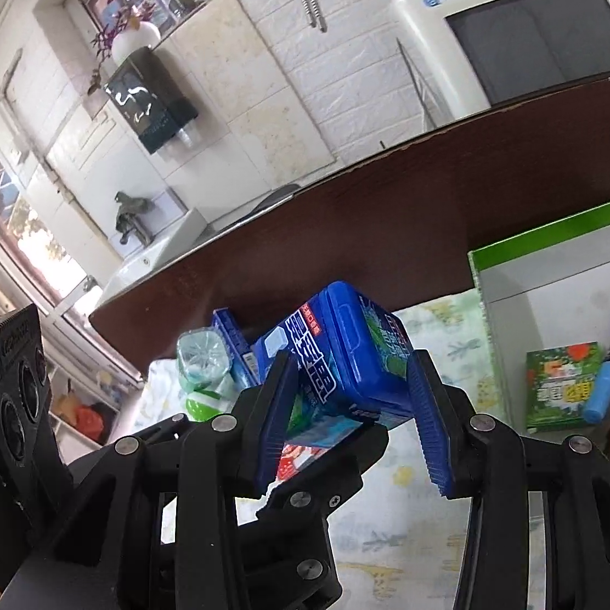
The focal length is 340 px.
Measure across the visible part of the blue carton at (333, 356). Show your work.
Actual size ≈ 5.0 cm
Endpoints: (308, 301), (363, 421)
Size in pixels = √((363 - 308)² + (421 - 301)²) = 132 px
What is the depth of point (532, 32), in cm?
19.0
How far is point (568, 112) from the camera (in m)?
0.183
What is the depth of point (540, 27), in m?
0.185
